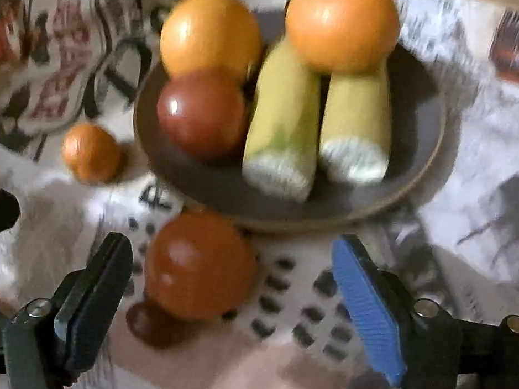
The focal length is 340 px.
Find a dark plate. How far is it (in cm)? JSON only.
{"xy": [216, 186], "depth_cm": 17.6}
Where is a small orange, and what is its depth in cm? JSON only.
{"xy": [90, 151], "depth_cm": 18.6}
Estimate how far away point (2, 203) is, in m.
0.122
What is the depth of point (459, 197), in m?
0.157
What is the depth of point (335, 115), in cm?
16.1
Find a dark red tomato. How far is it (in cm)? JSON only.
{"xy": [201, 106], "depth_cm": 16.6}
